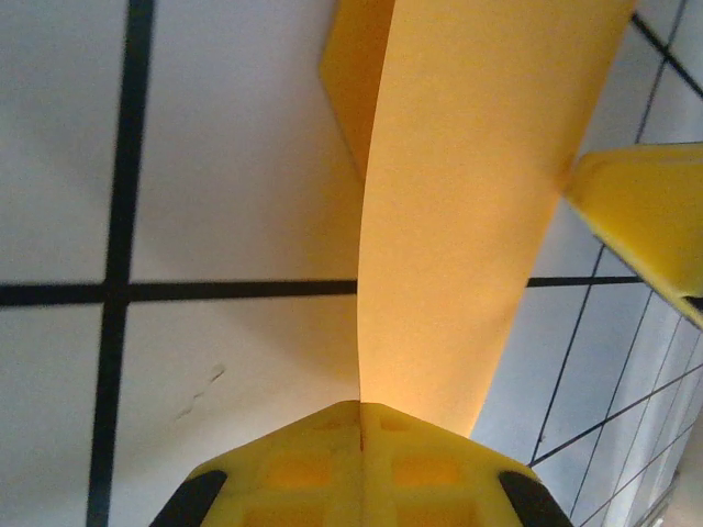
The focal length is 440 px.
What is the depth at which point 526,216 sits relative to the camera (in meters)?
0.129

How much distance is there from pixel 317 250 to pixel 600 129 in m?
0.131

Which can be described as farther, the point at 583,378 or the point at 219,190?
the point at 583,378

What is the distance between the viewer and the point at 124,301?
0.245 ft

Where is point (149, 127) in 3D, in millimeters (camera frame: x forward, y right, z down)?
(69, -32, -22)

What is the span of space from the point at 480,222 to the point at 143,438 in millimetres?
91

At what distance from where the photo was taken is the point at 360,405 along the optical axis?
0.287ft

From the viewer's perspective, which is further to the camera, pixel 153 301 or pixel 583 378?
pixel 583 378

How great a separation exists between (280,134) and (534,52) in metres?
0.072

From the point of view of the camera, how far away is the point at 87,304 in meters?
0.071

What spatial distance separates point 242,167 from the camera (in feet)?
0.265

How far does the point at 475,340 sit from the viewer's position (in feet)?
0.432

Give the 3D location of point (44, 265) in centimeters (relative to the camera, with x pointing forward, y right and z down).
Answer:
(6.6, -4.7, 0.0)

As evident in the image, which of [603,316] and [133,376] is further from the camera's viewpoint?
[603,316]

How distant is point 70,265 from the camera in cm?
6.8

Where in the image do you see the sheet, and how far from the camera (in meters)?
[461,198], 0.104 meters

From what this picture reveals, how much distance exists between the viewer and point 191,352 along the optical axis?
0.280ft

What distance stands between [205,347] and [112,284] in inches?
0.89
